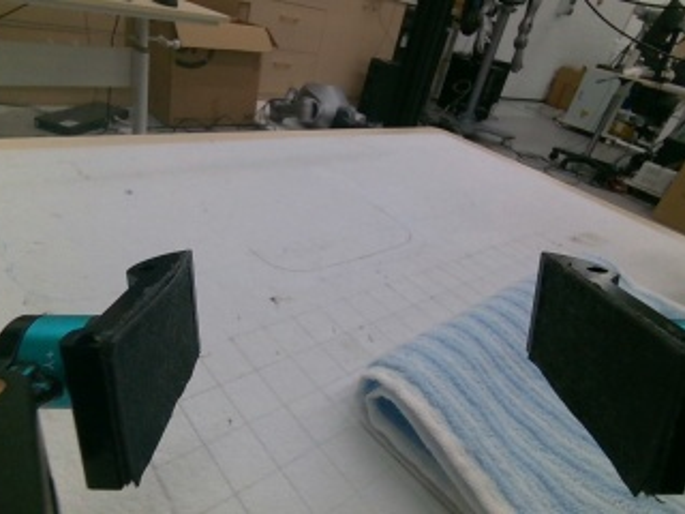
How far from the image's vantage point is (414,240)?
376 millimetres

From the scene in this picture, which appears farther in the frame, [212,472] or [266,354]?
[266,354]

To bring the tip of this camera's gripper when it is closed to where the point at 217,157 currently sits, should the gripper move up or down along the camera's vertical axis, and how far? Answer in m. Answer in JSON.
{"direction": "up", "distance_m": 0.102}

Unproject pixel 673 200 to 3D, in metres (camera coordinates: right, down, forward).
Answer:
(1.808, -0.311, 2.620)

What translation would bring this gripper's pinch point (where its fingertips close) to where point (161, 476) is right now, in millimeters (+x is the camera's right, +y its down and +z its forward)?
(-69, 72, 51)

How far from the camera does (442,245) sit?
383 mm

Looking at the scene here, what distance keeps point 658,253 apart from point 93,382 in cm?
55.3

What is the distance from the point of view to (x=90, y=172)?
351 millimetres

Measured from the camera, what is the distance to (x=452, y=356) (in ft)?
0.769

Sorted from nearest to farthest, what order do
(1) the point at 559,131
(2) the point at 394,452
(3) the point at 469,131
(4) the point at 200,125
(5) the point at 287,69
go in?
(2) the point at 394,452 → (4) the point at 200,125 → (5) the point at 287,69 → (3) the point at 469,131 → (1) the point at 559,131

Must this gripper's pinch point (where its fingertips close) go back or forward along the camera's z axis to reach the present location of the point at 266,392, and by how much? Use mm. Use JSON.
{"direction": "forward", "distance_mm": 95}

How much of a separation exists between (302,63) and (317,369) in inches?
118.65

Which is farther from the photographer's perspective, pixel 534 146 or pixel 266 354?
pixel 534 146

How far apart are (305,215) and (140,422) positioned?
308mm

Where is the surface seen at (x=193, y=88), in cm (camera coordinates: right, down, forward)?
(-75.4, -85.0, 230.7)

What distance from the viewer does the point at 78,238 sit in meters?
0.274

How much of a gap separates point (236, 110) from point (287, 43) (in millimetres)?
619

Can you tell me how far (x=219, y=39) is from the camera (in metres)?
2.224

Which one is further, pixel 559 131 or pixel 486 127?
pixel 559 131

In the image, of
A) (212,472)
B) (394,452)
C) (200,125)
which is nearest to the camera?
(212,472)

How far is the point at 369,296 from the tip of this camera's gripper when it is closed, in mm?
181

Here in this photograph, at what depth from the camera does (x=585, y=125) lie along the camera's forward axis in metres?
3.965

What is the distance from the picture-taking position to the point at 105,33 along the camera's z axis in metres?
2.070

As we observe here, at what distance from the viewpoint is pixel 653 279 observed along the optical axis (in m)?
0.425

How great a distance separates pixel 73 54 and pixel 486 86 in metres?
3.055

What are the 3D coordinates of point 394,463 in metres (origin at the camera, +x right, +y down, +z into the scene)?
(0.021, 0.086, 0.193)

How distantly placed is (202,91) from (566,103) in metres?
3.626
